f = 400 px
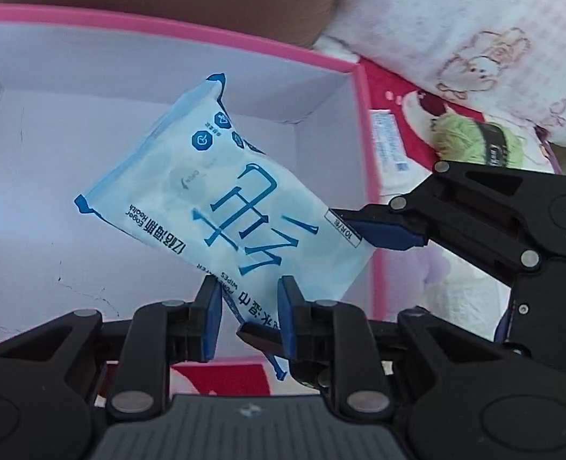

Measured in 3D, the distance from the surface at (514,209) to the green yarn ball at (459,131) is 292 millimetres.
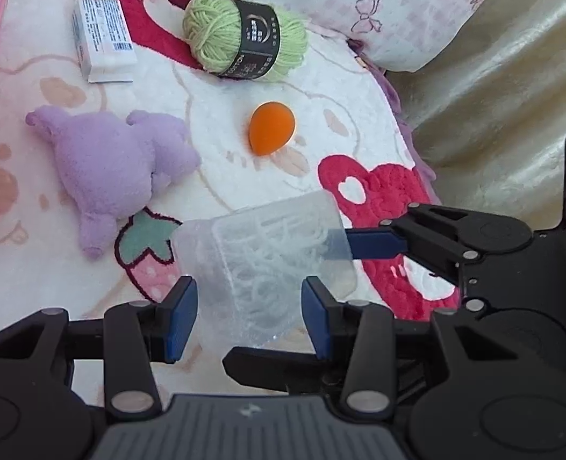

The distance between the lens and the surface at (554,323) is 129 millimetres.
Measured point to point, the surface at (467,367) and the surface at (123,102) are 296 millimetres apart.
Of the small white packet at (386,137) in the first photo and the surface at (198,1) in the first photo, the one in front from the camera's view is the surface at (198,1) in the first photo.
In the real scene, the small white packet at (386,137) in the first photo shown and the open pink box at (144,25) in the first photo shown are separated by 261 millimetres, point to point.
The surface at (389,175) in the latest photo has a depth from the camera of 458 millimetres.
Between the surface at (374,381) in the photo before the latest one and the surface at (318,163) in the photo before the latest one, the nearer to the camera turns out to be the surface at (374,381) in the photo before the latest one.
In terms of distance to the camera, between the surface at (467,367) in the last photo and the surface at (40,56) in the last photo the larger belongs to the surface at (40,56) in the last photo.
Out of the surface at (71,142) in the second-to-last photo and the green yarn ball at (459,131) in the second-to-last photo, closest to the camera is the surface at (71,142) in the second-to-last photo.
